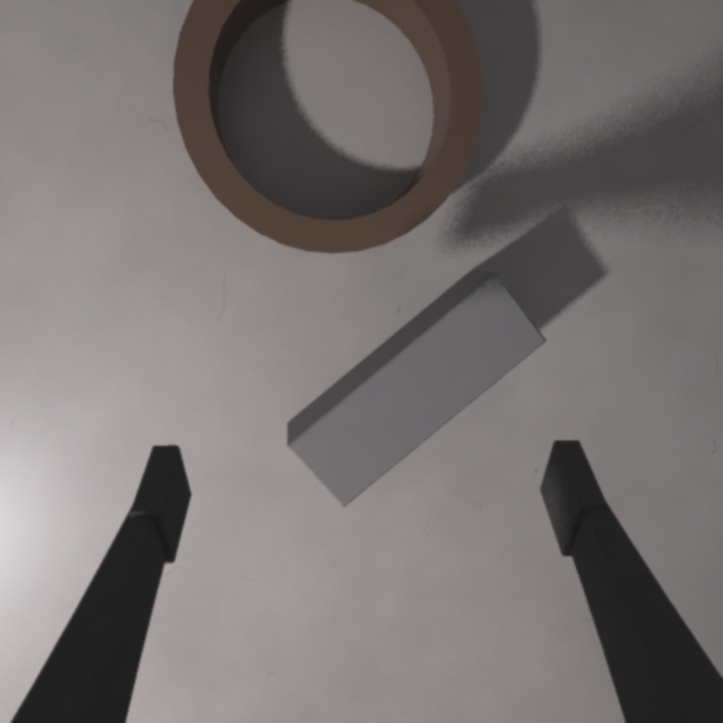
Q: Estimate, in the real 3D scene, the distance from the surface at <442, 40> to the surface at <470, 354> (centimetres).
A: 10.0 centimetres.
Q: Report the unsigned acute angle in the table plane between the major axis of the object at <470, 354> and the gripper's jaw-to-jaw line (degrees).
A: 39°.
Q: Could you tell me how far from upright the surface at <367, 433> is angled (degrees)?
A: 90°.
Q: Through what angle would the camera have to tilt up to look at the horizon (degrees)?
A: 78°.
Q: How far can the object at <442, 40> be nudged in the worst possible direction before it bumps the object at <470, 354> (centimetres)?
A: 2.8 centimetres.
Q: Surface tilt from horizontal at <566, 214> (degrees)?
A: 0°.
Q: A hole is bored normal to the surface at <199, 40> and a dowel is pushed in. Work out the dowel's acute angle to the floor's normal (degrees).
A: 0°.
